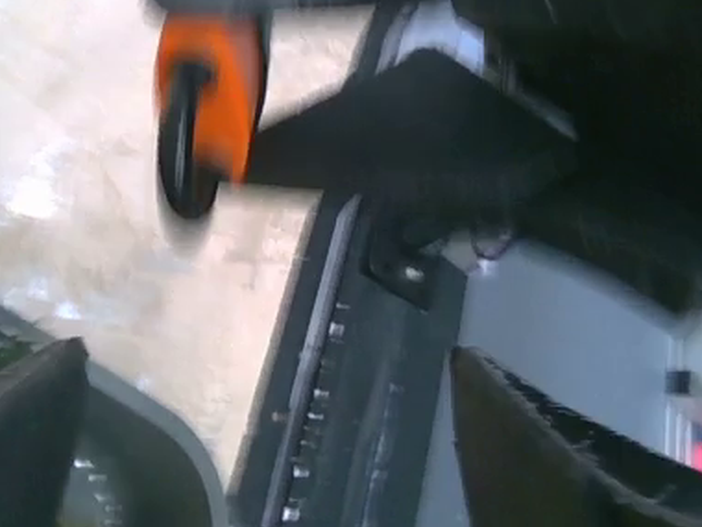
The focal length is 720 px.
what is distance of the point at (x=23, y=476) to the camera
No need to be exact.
11 centimetres
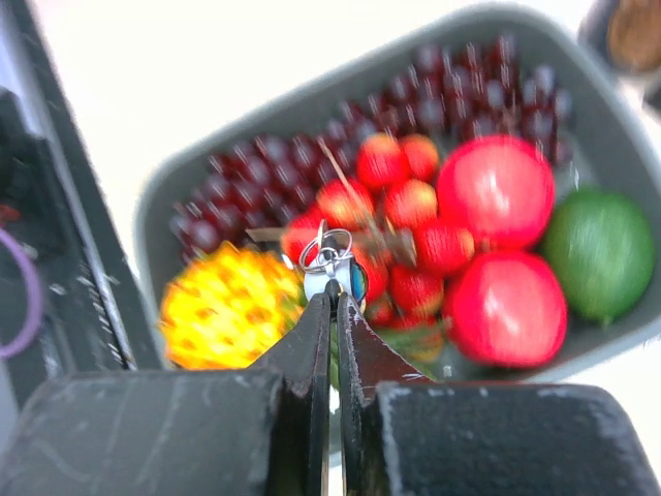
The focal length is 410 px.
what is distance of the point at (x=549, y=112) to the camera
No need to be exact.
28 centimetres
